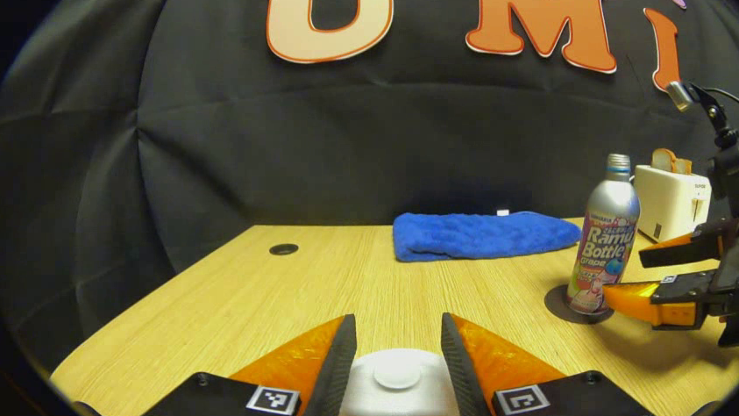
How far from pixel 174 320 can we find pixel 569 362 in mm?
452

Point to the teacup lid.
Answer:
[397,397]

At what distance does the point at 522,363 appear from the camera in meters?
0.086

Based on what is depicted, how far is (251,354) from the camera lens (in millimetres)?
234

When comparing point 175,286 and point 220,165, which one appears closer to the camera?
point 175,286

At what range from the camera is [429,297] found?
338 millimetres

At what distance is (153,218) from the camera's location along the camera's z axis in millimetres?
590

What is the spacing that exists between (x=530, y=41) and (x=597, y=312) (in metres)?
0.555

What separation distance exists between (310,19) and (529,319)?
71.0cm

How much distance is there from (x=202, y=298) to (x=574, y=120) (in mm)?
774

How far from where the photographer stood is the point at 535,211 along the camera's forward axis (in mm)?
560

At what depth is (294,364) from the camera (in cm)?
9.9

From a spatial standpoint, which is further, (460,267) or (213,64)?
(213,64)

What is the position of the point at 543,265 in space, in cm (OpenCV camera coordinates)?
(27.4, 10.6, 37.5)

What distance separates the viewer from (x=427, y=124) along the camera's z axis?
1.727 ft

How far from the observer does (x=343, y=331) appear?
0.134m

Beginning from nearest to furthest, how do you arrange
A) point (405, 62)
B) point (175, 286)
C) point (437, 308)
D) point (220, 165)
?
1. point (437, 308)
2. point (175, 286)
3. point (405, 62)
4. point (220, 165)

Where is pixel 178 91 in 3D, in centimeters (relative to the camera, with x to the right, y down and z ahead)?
(-47.3, -31.4, 51.0)
